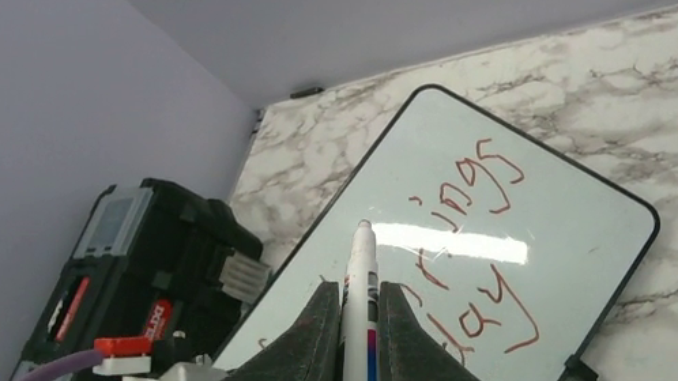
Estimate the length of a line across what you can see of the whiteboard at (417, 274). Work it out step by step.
True span: about 29.2 cm
Endpoints: (321, 213), (563, 368)
Span in pixels = sqrt((563 - 321)^2 + (368 - 213)^2) = 287 px
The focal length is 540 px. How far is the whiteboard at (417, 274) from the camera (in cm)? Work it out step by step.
Depth = focal length * true span / span in pixels = 540 * 29.2 / 287 = 54.9 cm
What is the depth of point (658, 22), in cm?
67.6
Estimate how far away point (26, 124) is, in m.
0.774
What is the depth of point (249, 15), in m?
0.893
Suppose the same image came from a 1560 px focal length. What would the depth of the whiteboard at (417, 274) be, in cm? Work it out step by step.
Depth = focal length * true span / span in pixels = 1560 * 29.2 / 287 = 158.7 cm
